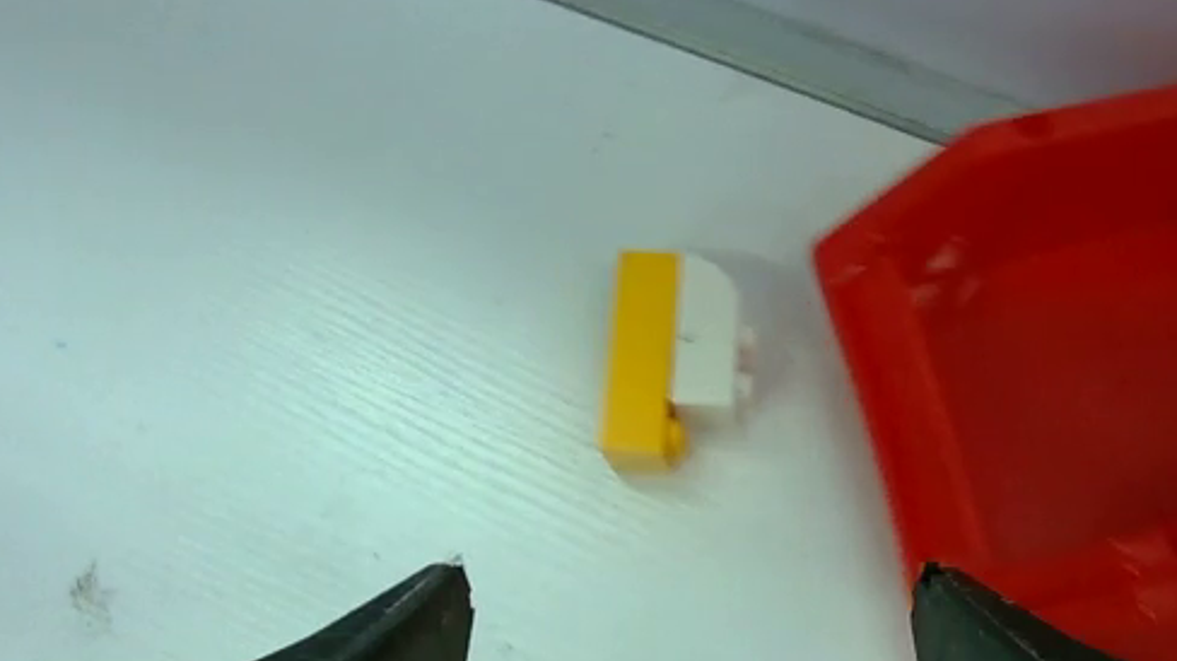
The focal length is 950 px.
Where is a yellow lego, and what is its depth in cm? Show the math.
Location: (642, 437)
Edges: (642, 252), (642, 469)
Span in the image = 469 - 252 = 217 px
Physical span ~ 6.7 cm
Distance from the camera = focal length * physical span / span in the image = 950 * 6.7 / 217 = 29.3 cm
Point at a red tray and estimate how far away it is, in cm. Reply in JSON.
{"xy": [1154, 334], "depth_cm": 30.8}
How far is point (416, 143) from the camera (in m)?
0.338
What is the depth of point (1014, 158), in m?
0.247
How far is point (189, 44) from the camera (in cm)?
35.2
